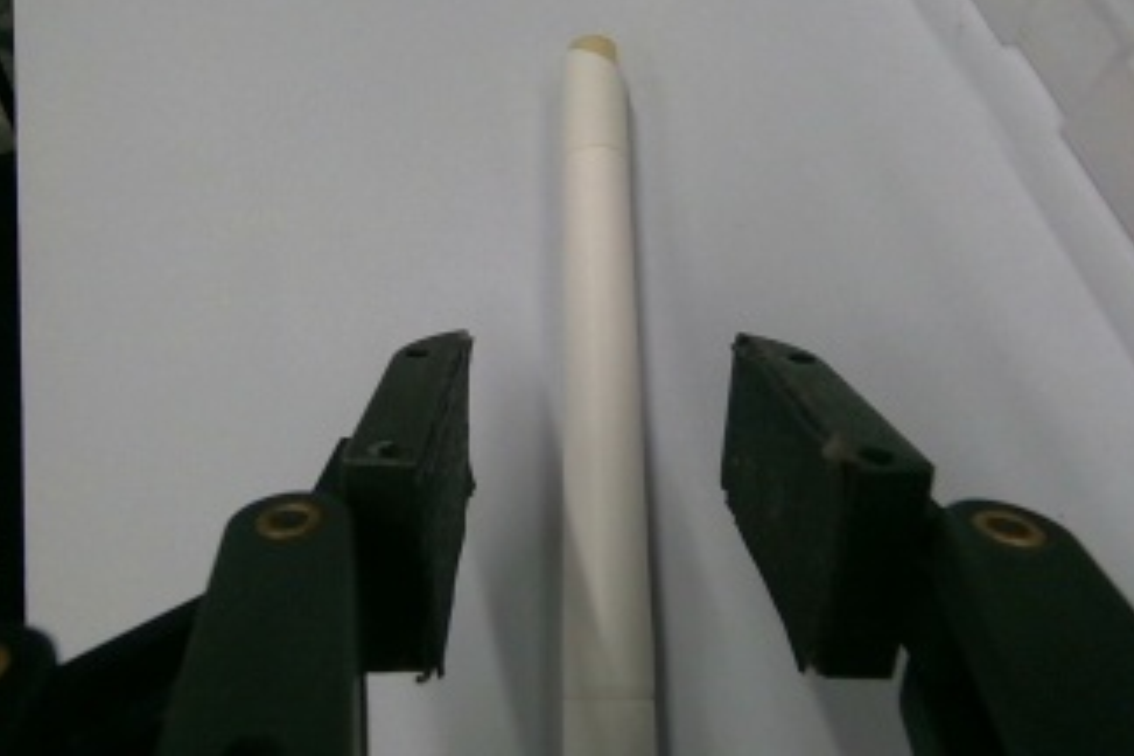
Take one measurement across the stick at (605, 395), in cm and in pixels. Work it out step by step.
True size: about 1.2 cm
Opposite edges: (565, 395), (642, 395)
Size in the image = 642 - 565 = 77 px
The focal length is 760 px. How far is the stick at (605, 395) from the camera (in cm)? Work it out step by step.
Distance from the camera = focal length * true size / size in the image = 760 * 1.2 / 77 = 11.8 cm
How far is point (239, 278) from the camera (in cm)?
14.5
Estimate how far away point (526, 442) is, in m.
0.126
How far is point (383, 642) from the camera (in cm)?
7.3
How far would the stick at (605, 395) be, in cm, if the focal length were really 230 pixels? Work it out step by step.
Distance from the camera = focal length * true size / size in the image = 230 * 1.2 / 77 = 3.6 cm
